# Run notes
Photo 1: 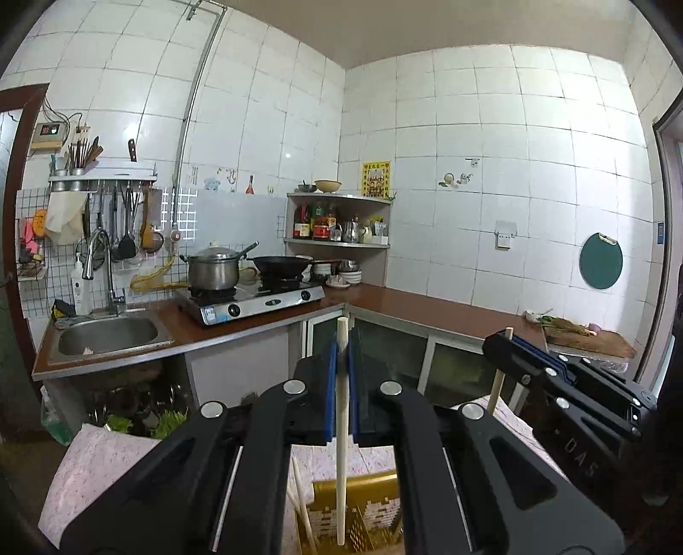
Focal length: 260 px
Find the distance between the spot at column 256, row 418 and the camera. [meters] The depth of the spot at column 256, row 418 is 0.06 meters.
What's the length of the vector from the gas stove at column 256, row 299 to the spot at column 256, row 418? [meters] The direct distance between the gas stove at column 256, row 299 and the spot at column 256, row 418 works out to 1.12 meters.
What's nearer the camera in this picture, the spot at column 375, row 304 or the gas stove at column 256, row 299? Comparing the spot at column 375, row 304 with the gas stove at column 256, row 299, the nearer to the camera is the gas stove at column 256, row 299.
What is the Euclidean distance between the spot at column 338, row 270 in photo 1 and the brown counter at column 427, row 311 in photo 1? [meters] From the spot at column 338, row 270 in photo 1 to the brown counter at column 427, row 311 in photo 1 it is 0.83 meters.
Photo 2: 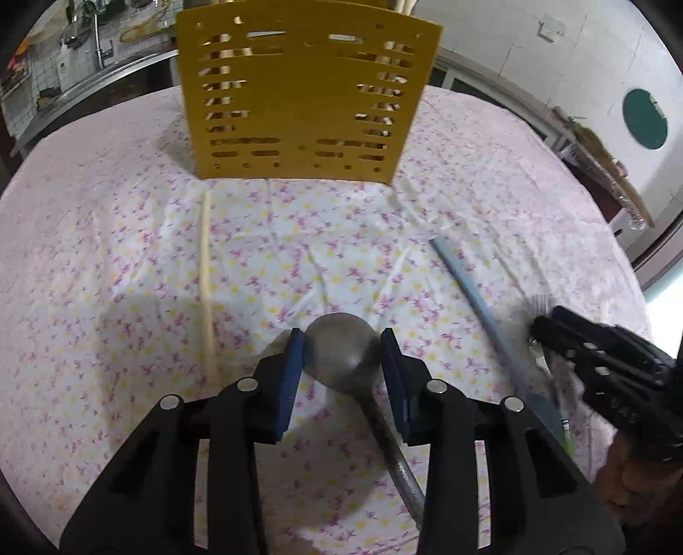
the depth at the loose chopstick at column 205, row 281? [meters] The distance from the camera to the loose chopstick at column 205, row 281 is 0.13 meters.
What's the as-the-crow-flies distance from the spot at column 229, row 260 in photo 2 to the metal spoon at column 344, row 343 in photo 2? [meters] The straight-line distance between the spot at column 229, row 260 in photo 2 and the metal spoon at column 344, row 343 in photo 2 is 0.08 meters.
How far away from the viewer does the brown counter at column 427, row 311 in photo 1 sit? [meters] In camera coordinates, the brown counter at column 427, row 311 in photo 1 has a depth of 1.43 meters.
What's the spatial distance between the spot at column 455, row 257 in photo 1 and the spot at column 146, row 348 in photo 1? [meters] The spot at column 455, row 257 in photo 1 and the spot at column 146, row 348 in photo 1 are 1.76 meters apart.
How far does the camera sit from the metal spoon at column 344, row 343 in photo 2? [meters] The estimated depth of the metal spoon at column 344, row 343 in photo 2 from the camera is 0.11 meters.
